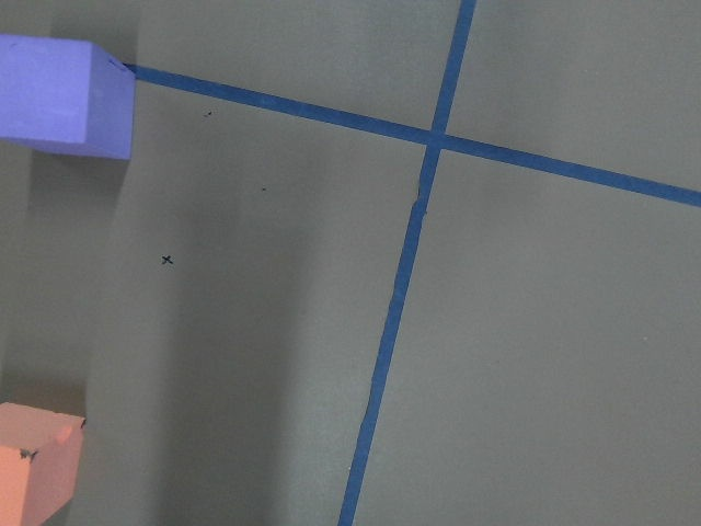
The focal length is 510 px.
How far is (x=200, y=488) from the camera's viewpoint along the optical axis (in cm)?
37.0

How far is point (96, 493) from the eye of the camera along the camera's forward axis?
370 mm

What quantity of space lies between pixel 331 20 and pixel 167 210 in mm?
178

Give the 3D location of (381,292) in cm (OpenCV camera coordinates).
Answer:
(2.2, 2.2, 36.4)

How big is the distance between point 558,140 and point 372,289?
169 mm

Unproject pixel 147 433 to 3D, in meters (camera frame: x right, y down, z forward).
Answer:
(-0.148, 0.126, 0.368)

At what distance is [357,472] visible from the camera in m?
0.370

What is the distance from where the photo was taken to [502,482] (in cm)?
37.1

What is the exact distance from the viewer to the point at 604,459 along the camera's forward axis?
0.371m

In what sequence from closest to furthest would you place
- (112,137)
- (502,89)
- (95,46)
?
(95,46), (112,137), (502,89)

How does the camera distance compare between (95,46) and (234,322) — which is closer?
(95,46)

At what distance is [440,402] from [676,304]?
185mm

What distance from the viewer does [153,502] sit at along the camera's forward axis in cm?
37.0

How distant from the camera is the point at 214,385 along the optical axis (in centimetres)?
36.7

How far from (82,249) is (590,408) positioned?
385 millimetres

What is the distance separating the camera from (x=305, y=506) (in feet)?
1.217

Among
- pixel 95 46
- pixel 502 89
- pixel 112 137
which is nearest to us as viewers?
pixel 95 46

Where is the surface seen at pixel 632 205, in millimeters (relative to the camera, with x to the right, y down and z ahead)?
(202, -40, 362)

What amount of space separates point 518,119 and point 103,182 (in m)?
0.298

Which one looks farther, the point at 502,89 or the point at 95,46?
the point at 502,89

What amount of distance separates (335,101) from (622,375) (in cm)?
28.7

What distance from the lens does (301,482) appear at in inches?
14.57
